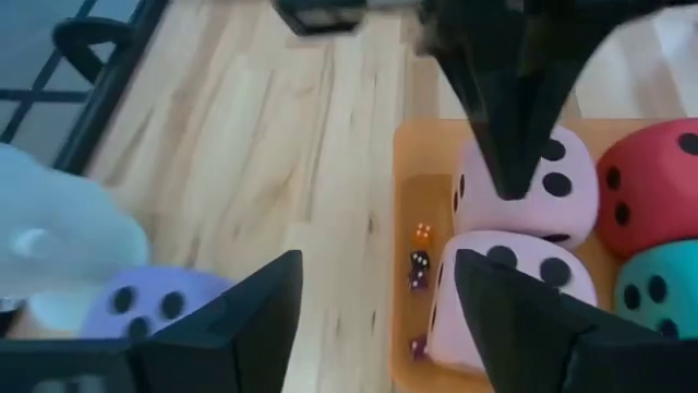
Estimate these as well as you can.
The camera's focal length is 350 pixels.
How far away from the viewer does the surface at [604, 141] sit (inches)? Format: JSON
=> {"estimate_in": 12.5}
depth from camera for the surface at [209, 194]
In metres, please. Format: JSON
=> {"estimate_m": 0.337}
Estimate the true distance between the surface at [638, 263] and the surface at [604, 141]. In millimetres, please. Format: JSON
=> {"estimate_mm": 135}
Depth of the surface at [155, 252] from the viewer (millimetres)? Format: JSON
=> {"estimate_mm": 316}
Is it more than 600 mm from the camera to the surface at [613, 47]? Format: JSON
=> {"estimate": false}
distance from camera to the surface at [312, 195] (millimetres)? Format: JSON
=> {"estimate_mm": 325}
